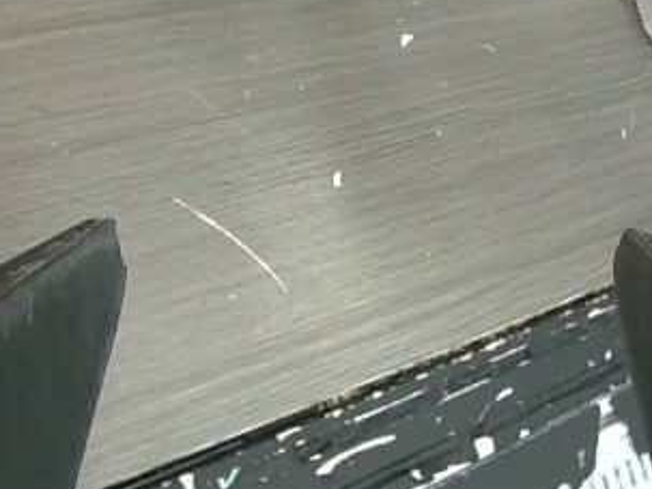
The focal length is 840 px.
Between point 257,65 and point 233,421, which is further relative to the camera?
point 257,65

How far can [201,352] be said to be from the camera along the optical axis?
44.8 centimetres

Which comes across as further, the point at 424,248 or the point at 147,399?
the point at 424,248

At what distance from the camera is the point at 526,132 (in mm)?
555

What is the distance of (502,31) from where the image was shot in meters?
0.56

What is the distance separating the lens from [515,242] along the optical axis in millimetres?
539

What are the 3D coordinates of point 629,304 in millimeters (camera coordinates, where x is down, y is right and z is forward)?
(10, 51, 140)

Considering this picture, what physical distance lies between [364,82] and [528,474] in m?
0.26

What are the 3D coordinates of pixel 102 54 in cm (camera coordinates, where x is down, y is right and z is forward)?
(-10.0, -11.8, 44.3)

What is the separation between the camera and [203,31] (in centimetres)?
46.9

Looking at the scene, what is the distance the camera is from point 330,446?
46.9 centimetres

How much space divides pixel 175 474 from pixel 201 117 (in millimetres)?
185

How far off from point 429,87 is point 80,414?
1.395 ft

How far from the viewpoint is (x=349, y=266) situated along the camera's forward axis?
48.8 cm

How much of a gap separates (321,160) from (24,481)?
1.264ft

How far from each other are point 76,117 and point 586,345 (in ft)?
1.13

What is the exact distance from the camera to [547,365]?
53.6 cm

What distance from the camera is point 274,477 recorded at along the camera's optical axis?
1.490 feet

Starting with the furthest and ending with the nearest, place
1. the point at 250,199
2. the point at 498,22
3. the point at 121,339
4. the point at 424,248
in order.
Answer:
1. the point at 498,22
2. the point at 424,248
3. the point at 250,199
4. the point at 121,339

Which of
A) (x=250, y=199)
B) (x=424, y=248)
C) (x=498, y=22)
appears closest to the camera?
(x=250, y=199)

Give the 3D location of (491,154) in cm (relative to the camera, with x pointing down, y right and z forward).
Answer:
(-5.9, 10.8, 54.0)

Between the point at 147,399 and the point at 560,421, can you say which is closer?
the point at 147,399

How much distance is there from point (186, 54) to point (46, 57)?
0.241 feet
